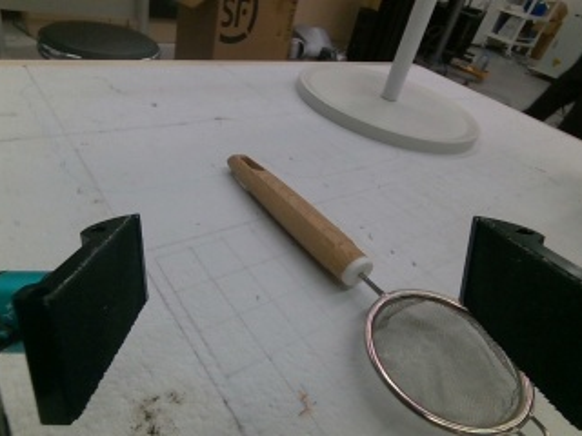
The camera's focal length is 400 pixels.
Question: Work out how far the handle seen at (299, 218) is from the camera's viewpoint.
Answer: The handle seen at (299, 218) sits about 227 millimeters away.

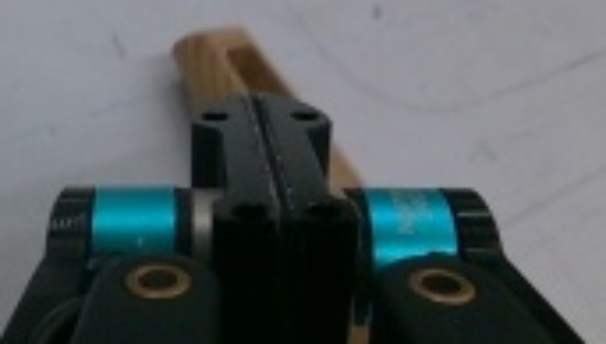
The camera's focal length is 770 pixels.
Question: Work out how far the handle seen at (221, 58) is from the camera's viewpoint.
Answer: The handle seen at (221, 58) sits about 134 millimeters away.

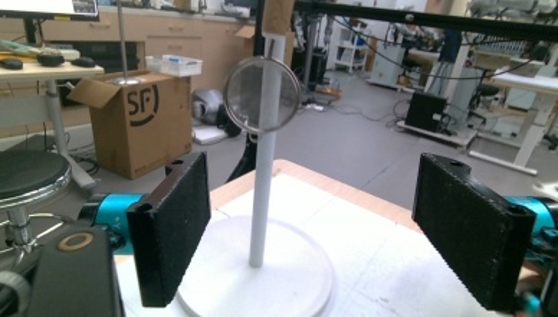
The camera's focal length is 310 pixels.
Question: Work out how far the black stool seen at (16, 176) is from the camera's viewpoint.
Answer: The black stool seen at (16, 176) sits about 931 millimeters away.

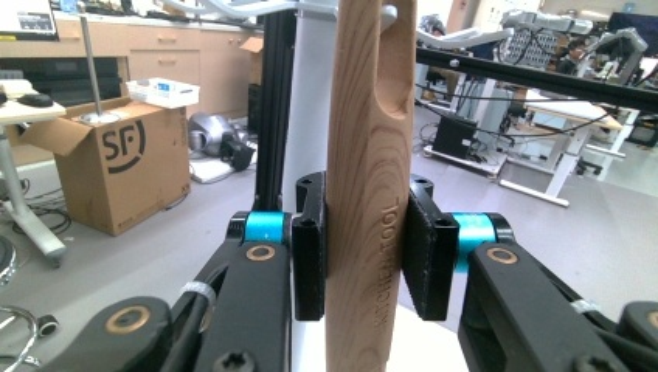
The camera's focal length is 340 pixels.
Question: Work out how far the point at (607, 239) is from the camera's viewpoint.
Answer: The point at (607, 239) sits about 2154 millimeters away.

